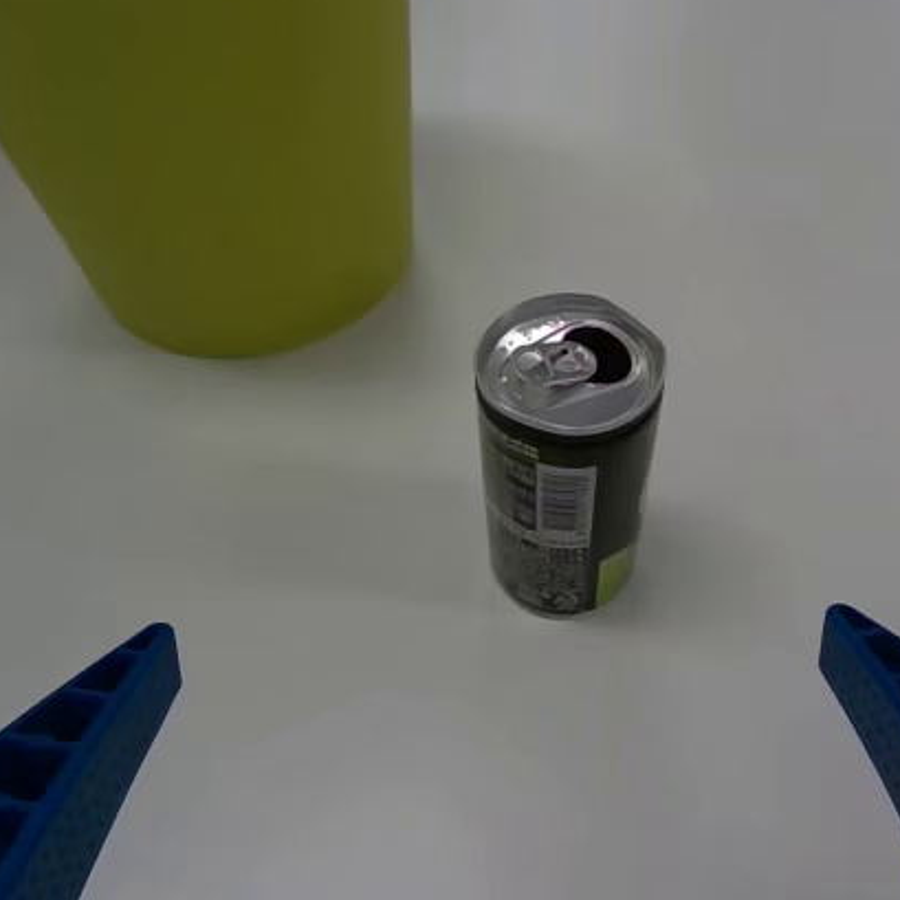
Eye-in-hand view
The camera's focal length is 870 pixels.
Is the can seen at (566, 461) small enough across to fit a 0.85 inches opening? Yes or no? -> no
